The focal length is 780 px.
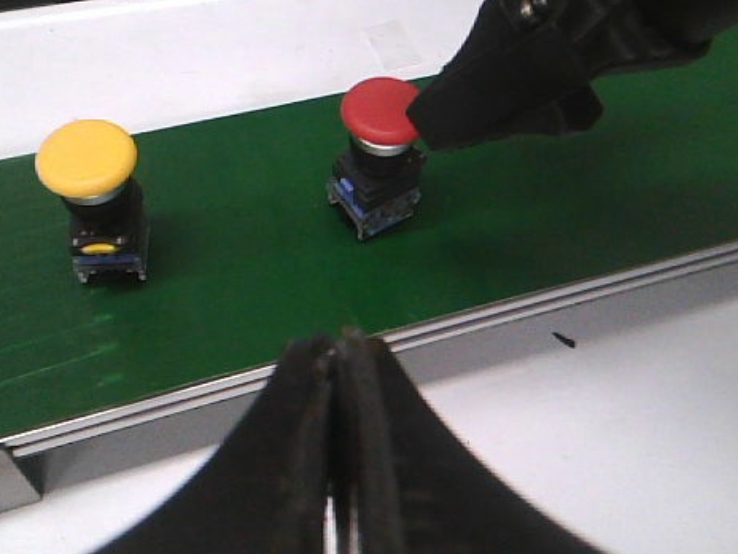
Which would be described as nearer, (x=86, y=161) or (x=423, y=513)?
(x=423, y=513)

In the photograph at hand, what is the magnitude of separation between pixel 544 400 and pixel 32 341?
254 mm

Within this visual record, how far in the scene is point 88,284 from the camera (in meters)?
0.350

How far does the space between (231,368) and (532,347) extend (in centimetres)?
17.9

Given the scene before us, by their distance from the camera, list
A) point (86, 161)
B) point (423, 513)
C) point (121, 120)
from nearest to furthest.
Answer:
1. point (423, 513)
2. point (86, 161)
3. point (121, 120)

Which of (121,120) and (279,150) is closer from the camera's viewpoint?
(279,150)

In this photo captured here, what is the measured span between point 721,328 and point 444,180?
18.4 centimetres

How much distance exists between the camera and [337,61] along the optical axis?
1.777 feet

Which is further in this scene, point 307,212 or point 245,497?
point 307,212

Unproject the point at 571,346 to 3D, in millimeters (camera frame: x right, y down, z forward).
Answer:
(111, 37, 439)

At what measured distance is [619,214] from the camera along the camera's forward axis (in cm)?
39.8

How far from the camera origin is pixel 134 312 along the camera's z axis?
1.134 ft

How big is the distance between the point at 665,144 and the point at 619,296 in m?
0.090

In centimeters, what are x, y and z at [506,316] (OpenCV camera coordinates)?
(6.5, 1.8, 37.7)

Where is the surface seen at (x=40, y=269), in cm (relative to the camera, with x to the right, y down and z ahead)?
(-15.0, -0.3, 35.2)

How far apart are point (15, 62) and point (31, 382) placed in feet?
0.925

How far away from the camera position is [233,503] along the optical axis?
0.240ft

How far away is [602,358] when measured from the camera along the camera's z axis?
43.7cm

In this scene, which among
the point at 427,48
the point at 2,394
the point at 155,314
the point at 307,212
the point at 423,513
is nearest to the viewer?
the point at 423,513

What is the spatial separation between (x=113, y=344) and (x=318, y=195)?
0.122 metres

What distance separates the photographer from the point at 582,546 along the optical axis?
6.8cm

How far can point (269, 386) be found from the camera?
10.1cm

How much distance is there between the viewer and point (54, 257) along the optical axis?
35.6 cm
